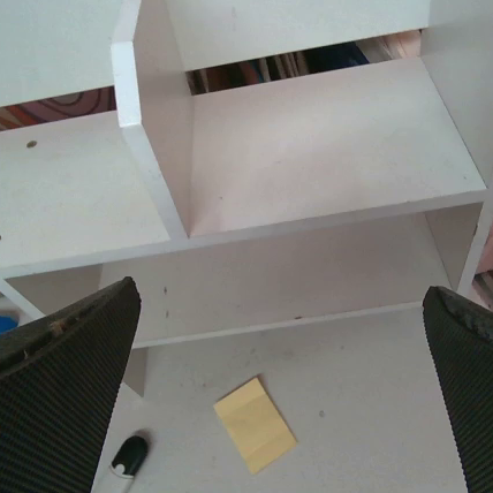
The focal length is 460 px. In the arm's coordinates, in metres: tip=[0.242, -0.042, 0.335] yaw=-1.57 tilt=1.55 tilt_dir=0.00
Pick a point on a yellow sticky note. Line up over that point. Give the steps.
Yellow sticky note: pixel (262, 437)
Spot straight below the gripper: (338, 488)
Offset right in the image ≈ -0.070 m
Offset up in the image ≈ 0.045 m
Image right, in the arm's axes = (cos(yaw), sin(yaw)) = (cos(-1.57), sin(-1.57)) = (0.001, -1.000)
Image up, in the arm's axes = (-sin(yaw), cos(yaw)) = (1.000, 0.001)
Move = offset right × image right + offset up × image up = -0.070 × (0.001, -1.000) + 0.045 × (1.000, 0.001) = (0.045, 0.070) m
Goal = tip + move = (0.242, -0.042) + (0.045, 0.070) = (0.287, 0.028) m
Length of the move = √(0.045² + 0.070²) = 0.083 m
Lined up to begin with (within 0.02 m)? 0.083 ≥ 0.02, so no
